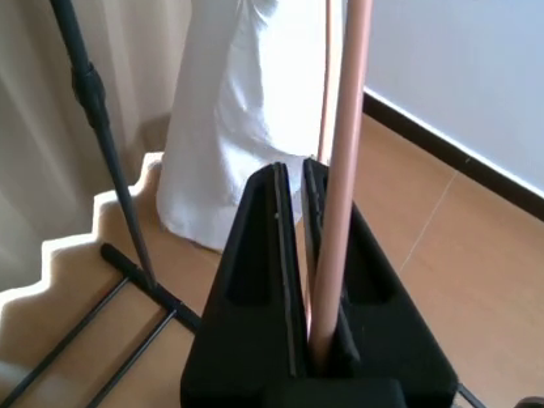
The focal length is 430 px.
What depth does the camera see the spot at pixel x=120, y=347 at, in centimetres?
Looks like 113.6 centimetres.
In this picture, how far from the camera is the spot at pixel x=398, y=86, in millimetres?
About 1540 millimetres from the camera.
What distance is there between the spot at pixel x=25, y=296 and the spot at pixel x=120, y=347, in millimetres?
About 306 millimetres, straight-line.
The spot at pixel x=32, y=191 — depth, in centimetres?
The camera is 97.2 centimetres from the spot at pixel x=32, y=191.
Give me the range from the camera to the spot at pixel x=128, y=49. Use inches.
It's roughly 38.8 inches from the lens.
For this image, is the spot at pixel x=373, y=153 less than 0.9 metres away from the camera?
no
